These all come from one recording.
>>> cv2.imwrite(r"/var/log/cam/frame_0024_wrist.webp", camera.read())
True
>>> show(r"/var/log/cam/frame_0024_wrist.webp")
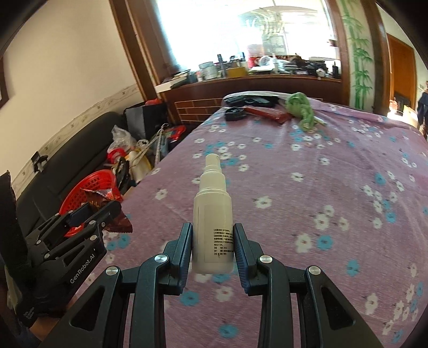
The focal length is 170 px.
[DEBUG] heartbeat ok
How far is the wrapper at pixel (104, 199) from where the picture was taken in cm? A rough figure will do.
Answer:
16
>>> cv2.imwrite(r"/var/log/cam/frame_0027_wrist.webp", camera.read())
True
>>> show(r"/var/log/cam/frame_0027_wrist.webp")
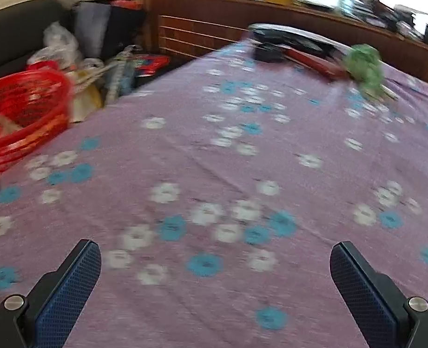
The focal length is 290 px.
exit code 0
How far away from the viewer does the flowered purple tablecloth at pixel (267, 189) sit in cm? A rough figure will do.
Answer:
26
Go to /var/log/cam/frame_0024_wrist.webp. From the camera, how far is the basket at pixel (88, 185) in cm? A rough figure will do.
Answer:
38
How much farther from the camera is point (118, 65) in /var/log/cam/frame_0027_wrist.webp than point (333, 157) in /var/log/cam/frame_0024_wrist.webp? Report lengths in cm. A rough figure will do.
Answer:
79
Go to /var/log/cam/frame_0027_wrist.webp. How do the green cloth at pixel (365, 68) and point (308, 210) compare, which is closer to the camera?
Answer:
point (308, 210)
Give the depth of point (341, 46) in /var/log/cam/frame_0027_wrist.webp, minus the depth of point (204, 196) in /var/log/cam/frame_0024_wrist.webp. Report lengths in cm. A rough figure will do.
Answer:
48
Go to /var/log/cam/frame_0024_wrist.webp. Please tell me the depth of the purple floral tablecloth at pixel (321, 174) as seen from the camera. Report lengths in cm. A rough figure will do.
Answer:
24
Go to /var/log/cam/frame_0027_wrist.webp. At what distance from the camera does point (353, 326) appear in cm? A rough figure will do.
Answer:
16
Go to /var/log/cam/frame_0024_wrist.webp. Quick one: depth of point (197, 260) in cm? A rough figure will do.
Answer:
10
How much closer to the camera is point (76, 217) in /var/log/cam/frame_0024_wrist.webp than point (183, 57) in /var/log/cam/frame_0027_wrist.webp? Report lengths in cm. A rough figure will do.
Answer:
101
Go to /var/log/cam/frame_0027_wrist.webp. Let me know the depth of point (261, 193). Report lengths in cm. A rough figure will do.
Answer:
25
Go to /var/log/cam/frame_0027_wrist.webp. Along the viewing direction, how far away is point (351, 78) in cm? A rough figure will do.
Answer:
50
